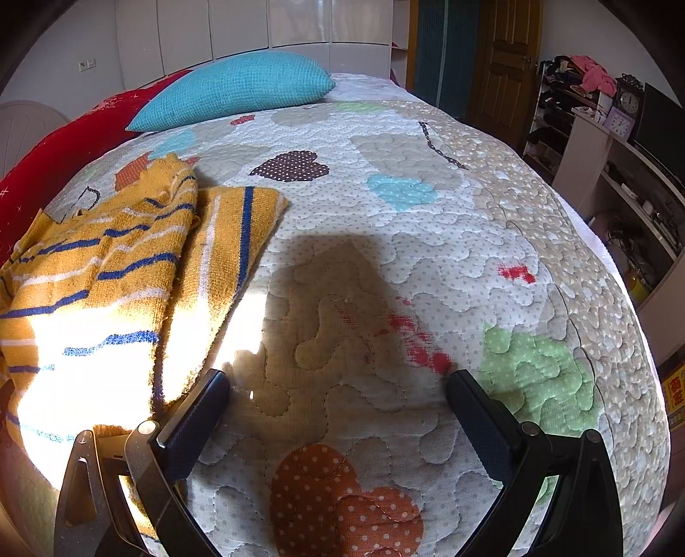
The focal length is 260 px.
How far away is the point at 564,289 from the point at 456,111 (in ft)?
10.832

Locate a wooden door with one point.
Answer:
[505,64]

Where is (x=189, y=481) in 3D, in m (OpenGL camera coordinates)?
(-0.061, -0.077, -0.074)

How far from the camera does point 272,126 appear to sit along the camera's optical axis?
300 mm

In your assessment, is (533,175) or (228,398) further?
(533,175)

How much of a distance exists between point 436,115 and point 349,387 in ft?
1.462

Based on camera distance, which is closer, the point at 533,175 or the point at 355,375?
the point at 355,375

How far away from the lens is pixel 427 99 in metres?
2.231

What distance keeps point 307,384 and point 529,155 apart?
2.398 m

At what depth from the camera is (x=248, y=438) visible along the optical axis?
8.9 centimetres

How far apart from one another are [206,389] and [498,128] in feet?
9.323

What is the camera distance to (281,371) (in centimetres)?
10.8

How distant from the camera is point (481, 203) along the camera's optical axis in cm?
18.1

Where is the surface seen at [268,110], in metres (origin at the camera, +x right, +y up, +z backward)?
(-0.120, 0.317, -0.362)

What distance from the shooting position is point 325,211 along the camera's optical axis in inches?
6.91

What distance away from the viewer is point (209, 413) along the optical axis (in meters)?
0.084

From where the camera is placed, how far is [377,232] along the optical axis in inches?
6.33
